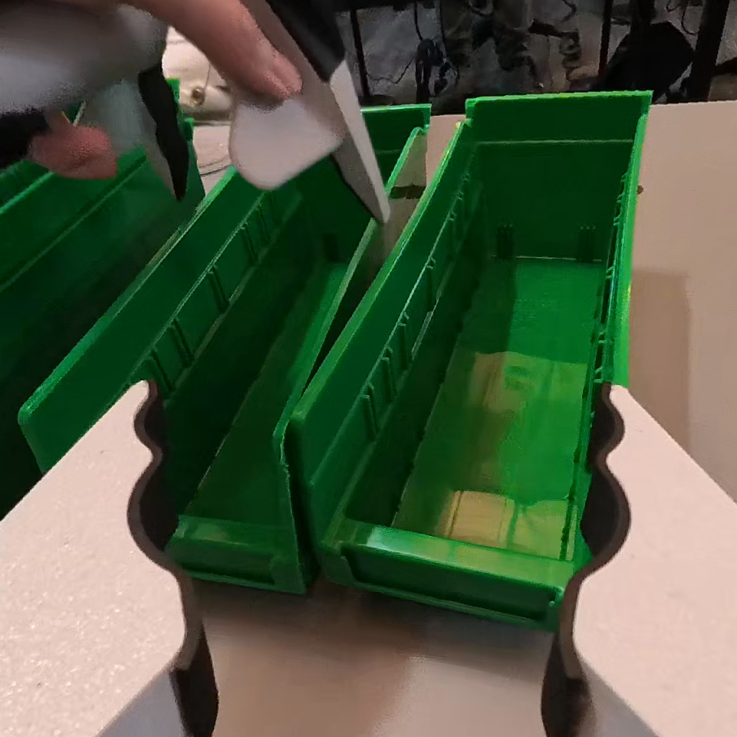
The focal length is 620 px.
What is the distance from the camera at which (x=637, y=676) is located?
65 mm

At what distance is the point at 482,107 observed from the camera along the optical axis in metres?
0.390

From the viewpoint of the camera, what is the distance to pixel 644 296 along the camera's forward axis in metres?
0.388

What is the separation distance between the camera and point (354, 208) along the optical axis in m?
0.441

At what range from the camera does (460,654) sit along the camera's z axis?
233 mm

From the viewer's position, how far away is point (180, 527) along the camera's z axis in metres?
0.242

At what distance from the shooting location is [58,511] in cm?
9.0

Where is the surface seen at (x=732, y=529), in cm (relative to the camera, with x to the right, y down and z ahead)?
(5.2, 2.3, 8.5)

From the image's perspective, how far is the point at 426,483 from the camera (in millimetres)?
300

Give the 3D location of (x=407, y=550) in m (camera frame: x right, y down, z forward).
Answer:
(0.014, 0.066, 0.215)

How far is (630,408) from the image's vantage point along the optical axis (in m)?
0.116

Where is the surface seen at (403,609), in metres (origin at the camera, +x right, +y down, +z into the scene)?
(0.015, 0.103, 0.252)
